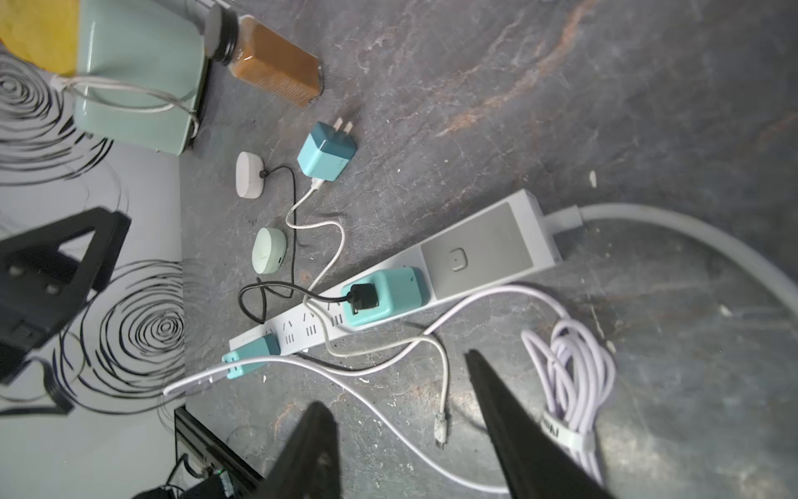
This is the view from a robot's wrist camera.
Sighting down the gripper, is the white power strip seen at (x=475, y=250) within 2 cm of that line? True or false?
Answer:
false
distance from fingertips to the teal charger seen at (x=379, y=295)?
Answer:
10 cm
Determine if the end effector, advanced 8 cm along its pointing direction, would still be short of the white power strip seen at (x=475, y=250). True or false?
Answer:
true
